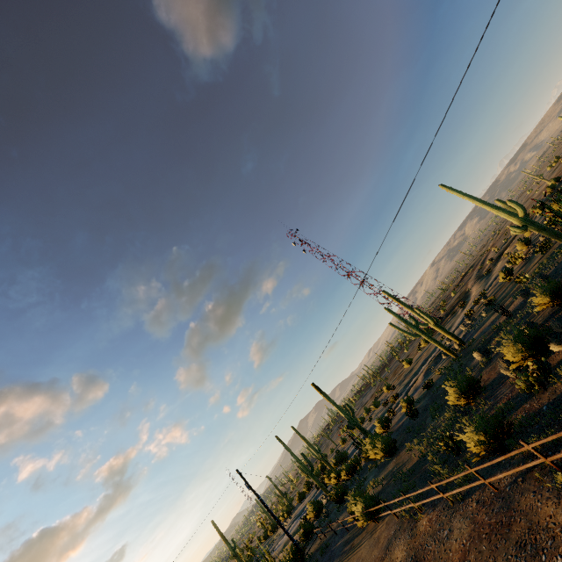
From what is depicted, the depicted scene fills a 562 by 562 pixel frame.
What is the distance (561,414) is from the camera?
9266 millimetres

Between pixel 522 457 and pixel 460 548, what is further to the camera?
pixel 522 457

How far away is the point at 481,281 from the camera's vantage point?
65.4 metres

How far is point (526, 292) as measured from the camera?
2267cm

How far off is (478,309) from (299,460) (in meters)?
30.9

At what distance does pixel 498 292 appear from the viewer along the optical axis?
34094 mm

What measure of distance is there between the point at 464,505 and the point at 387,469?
1373 centimetres

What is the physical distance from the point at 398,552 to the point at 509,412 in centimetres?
765

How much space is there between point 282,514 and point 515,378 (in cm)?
6736

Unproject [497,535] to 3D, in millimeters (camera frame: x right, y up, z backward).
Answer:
(6051, -7107, -7855)

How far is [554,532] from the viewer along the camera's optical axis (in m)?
6.38

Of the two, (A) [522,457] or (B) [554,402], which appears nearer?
(A) [522,457]

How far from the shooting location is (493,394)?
49.9 ft

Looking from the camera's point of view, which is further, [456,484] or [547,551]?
[456,484]

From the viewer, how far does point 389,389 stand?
63.0 meters

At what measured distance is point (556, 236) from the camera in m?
20.5

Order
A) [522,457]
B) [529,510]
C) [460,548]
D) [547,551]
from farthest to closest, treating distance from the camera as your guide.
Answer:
[522,457], [460,548], [529,510], [547,551]

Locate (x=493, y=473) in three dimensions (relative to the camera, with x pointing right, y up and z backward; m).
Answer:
(7.60, -6.88, -10.03)

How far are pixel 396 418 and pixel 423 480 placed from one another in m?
19.4

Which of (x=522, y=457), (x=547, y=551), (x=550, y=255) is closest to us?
(x=547, y=551)

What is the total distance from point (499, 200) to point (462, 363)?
46.3ft

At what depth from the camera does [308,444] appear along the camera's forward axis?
44406 mm

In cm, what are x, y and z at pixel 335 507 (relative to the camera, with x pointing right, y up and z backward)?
(536, -2254, -2791)
